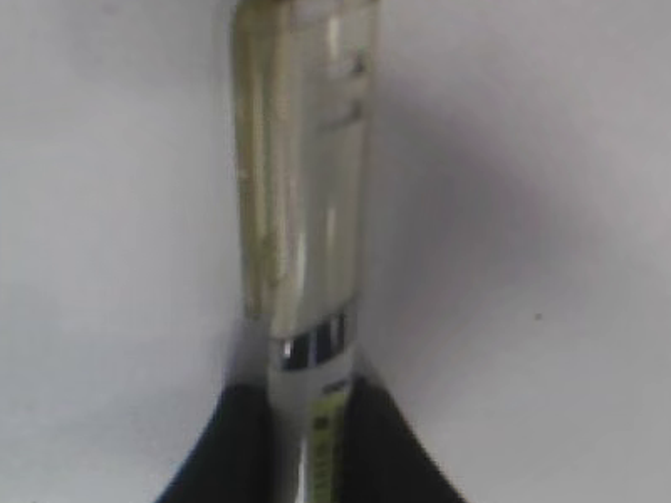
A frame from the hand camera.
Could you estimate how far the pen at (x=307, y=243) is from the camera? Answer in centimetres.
9.9 cm
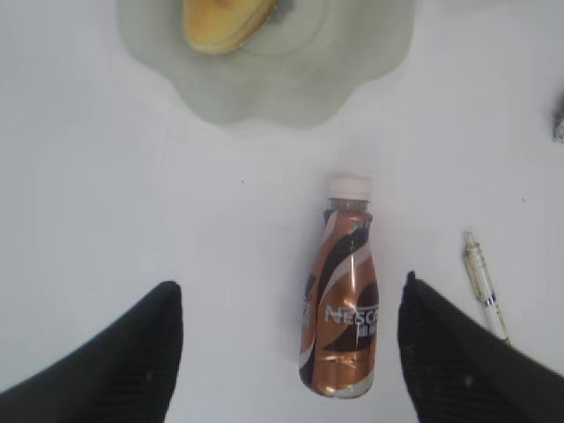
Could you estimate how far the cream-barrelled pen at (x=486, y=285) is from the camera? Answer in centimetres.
35.9 cm
